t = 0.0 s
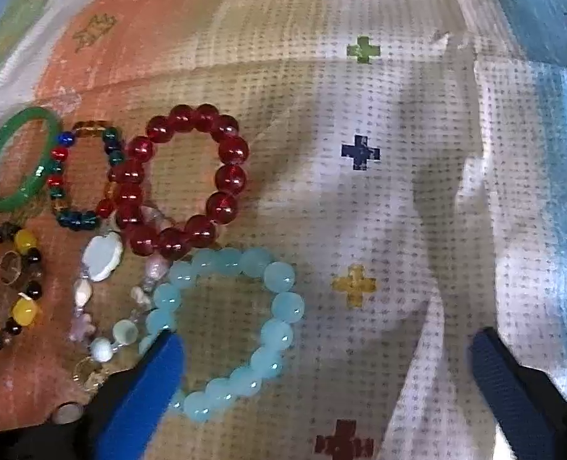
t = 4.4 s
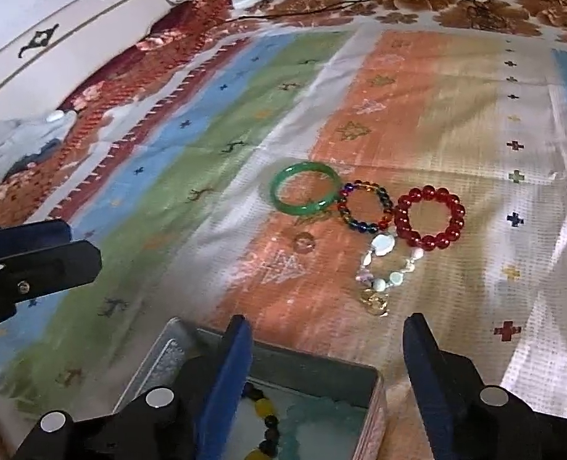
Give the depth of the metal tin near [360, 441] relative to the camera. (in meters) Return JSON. {"estimate_m": 0.154}
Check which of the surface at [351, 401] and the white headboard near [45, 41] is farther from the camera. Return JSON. {"estimate": "white headboard near [45, 41]"}
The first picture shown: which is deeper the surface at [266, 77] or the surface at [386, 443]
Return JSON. {"estimate": "surface at [266, 77]"}
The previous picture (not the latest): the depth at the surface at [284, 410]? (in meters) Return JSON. {"estimate_m": 0.125}
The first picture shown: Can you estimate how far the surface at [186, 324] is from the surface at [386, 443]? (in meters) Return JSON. {"estimate_m": 0.087}
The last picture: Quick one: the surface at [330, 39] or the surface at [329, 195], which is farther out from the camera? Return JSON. {"estimate": "surface at [330, 39]"}
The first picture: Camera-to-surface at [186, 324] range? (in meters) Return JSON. {"estimate_m": 0.144}
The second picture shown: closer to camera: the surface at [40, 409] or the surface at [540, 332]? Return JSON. {"estimate": "surface at [540, 332]"}
